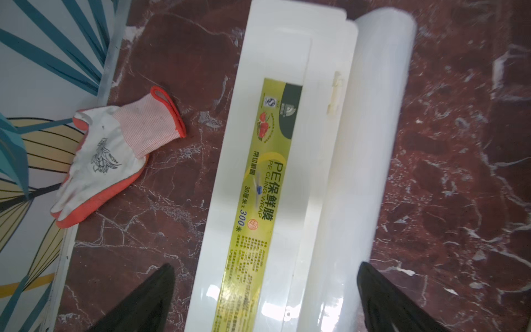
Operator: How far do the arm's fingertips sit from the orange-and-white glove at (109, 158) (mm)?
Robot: Approximately 238 millimetres.
